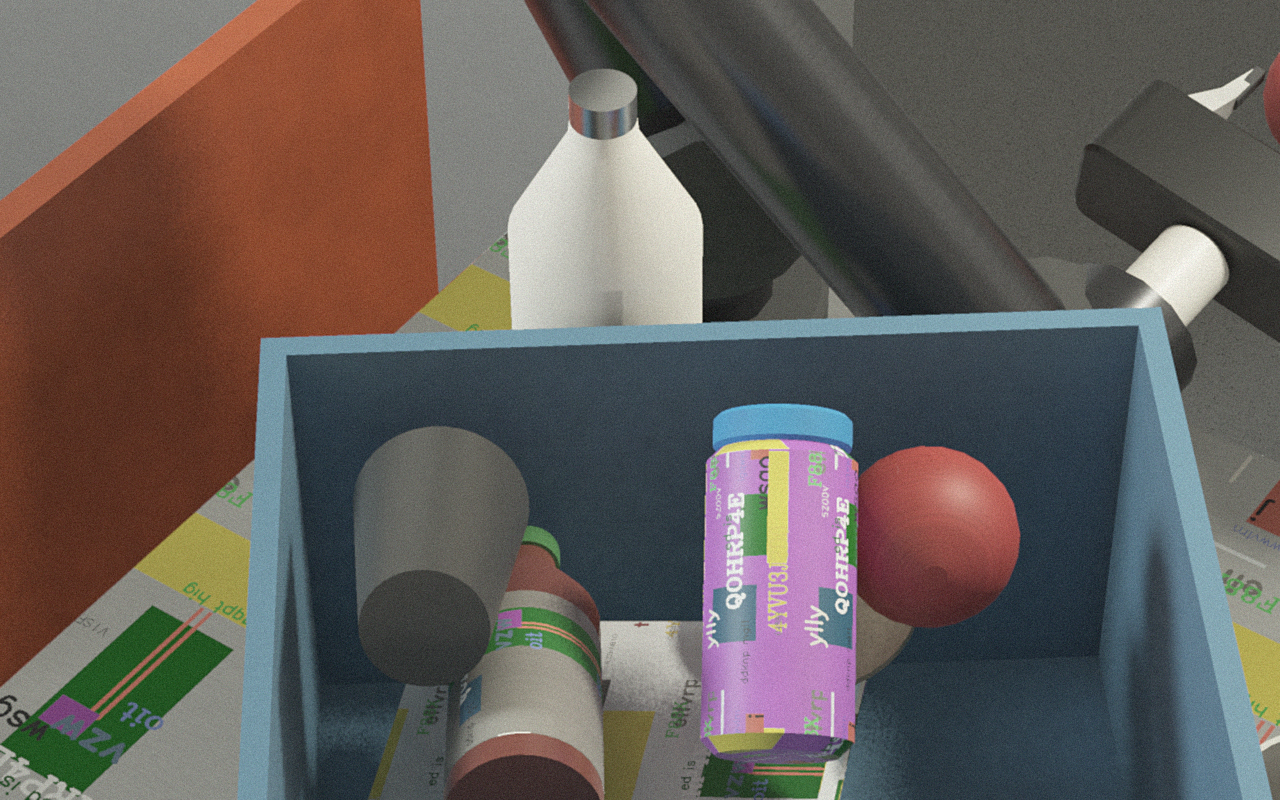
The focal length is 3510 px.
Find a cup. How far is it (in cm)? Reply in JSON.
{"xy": [434, 551], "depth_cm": 142.3}
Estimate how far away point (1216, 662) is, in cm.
140.8
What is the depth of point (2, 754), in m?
1.667
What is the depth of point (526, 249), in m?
1.567
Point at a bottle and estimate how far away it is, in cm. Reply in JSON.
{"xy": [531, 692], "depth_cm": 145.1}
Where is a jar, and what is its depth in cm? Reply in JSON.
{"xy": [780, 586], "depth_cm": 143.6}
